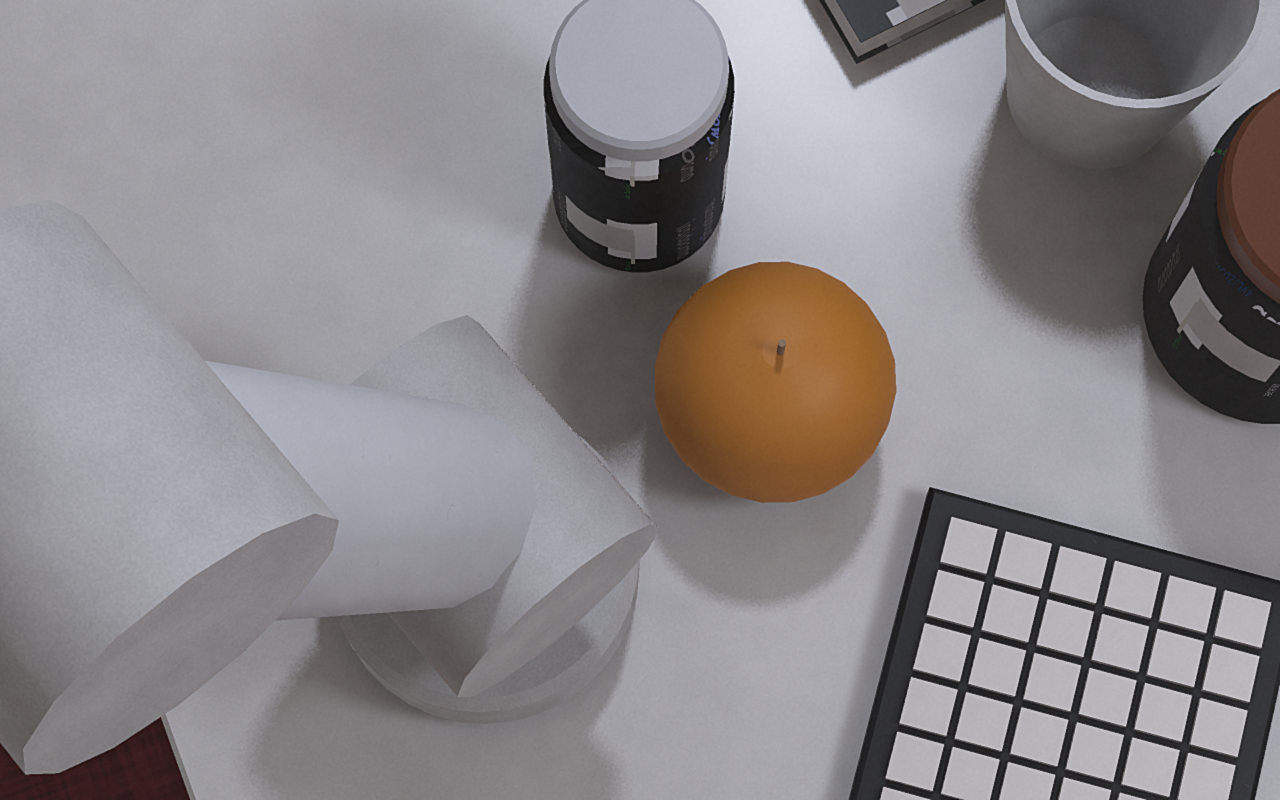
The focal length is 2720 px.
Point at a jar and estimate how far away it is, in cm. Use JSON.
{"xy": [639, 129], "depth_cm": 84.6}
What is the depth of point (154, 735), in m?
1.661
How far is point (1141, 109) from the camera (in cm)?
88.4
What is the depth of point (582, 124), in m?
0.848
